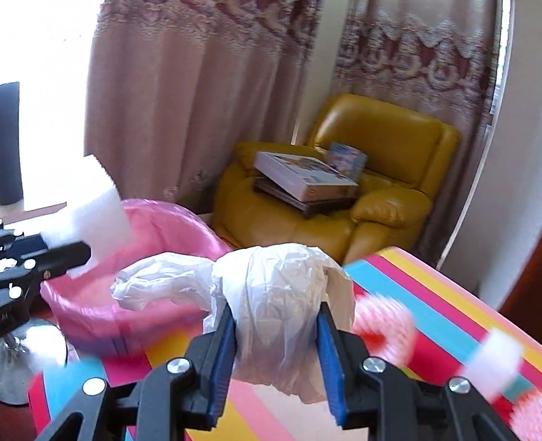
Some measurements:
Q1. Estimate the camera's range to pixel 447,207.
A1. 1.479 metres.

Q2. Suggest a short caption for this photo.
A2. Gripper holding crumpled white plastic

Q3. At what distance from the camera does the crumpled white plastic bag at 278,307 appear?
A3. 0.104 metres.

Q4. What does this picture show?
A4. Black robotic grippers work over a colourful striped surface, one holding crumpled white plastic, in a room with furniture and drapes.

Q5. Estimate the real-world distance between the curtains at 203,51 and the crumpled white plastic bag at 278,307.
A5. 1.221 metres.

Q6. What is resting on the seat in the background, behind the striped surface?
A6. It is a stack of flat boxes.

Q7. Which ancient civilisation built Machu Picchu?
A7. The Inca

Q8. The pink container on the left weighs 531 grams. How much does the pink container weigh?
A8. 531 grams

